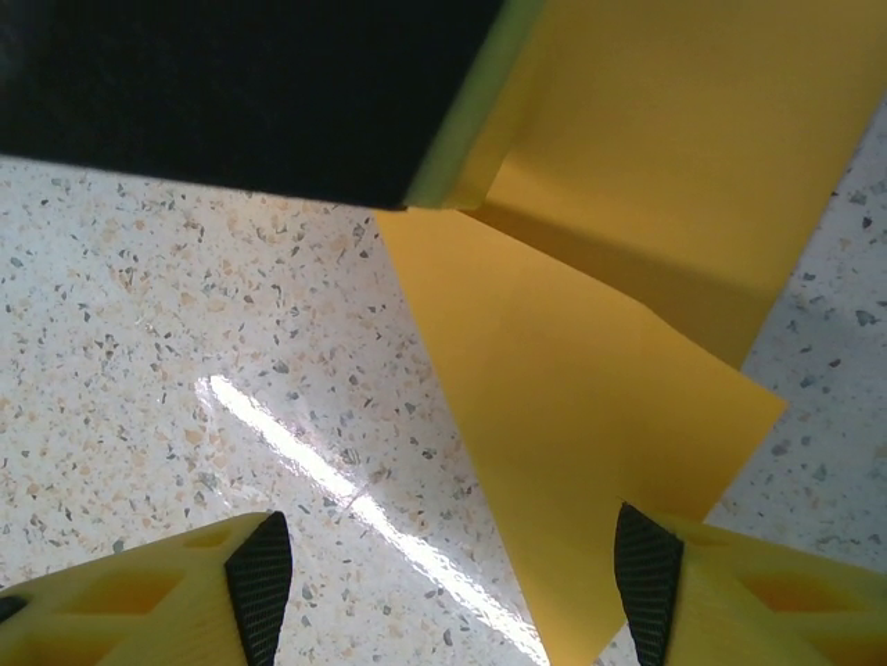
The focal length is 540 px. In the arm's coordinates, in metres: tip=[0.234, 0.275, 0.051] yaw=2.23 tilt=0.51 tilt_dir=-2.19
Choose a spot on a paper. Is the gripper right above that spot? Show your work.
Paper: at (596, 389)
Spot straight below the gripper: (481, 482)
Offset right in the picture ≈ 0.028 m
Offset up in the picture ≈ 0.023 m
Picture right, in the arm's axes = (cos(yaw), sin(yaw)) = (cos(2.23), sin(2.23)) = (-0.612, 0.790)
Picture up, in the arm's axes = (-sin(yaw), cos(yaw)) = (-0.790, -0.612)
Move = offset right × picture right + offset up × picture up = 0.028 × (-0.612, 0.790) + 0.023 × (-0.790, -0.612) = (-0.035, 0.008) m
New position = tip + move = (0.234, 0.275) + (-0.035, 0.008) = (0.199, 0.283) m
Length of the move = √((-0.035)² + 0.008²) = 0.036 m
Lined up (within 0.02 m)? 0.036 ≥ 0.02, so no
